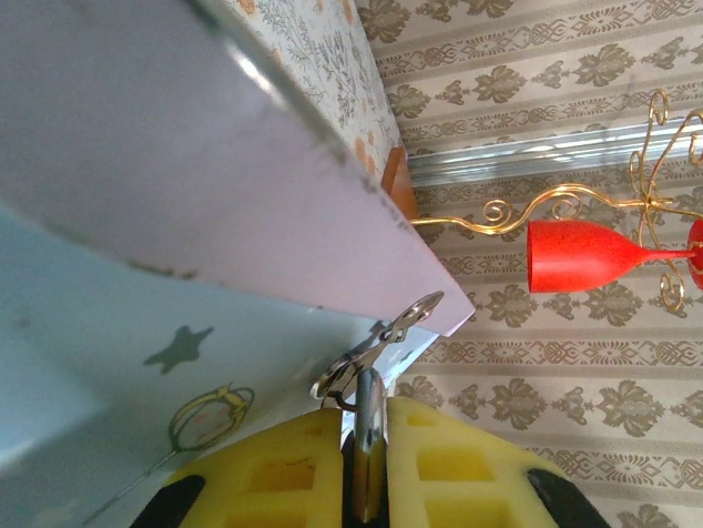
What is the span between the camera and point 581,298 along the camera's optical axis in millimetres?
609

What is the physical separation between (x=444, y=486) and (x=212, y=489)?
33 millimetres

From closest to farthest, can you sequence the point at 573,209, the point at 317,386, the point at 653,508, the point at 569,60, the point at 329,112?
1. the point at 317,386
2. the point at 329,112
3. the point at 653,508
4. the point at 569,60
5. the point at 573,209

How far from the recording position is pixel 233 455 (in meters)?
0.07

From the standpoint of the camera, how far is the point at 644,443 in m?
0.51

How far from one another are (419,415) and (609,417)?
57.4 centimetres

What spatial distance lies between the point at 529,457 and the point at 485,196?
714 millimetres

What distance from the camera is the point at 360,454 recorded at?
0.07 m

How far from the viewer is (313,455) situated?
70mm

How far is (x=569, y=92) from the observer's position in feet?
2.02

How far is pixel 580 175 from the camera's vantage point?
27.33 inches

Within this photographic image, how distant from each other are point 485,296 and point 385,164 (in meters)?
0.25

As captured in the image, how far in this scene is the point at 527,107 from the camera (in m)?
0.65

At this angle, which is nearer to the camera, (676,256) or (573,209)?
(676,256)

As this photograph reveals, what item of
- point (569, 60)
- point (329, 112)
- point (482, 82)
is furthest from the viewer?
point (482, 82)

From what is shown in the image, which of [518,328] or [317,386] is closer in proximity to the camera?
[317,386]

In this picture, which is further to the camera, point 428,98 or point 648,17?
point 428,98

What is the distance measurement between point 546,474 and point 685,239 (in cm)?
69.7

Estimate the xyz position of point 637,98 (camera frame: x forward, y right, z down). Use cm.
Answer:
(61.1, 41.1, -23.8)

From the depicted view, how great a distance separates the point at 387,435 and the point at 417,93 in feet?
2.13

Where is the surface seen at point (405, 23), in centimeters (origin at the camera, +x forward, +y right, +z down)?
(54.7, 6.9, -30.6)

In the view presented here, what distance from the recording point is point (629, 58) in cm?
55.7

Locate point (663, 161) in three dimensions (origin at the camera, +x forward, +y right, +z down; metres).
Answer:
(0.657, 0.483, -0.159)
